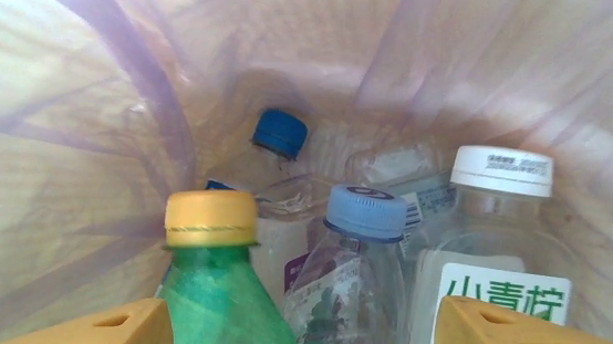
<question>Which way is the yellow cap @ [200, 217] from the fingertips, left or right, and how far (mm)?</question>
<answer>left: 30 mm</answer>
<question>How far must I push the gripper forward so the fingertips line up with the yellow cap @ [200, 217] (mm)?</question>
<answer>39 mm</answer>
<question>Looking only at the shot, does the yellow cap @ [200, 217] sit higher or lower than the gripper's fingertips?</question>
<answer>higher</answer>
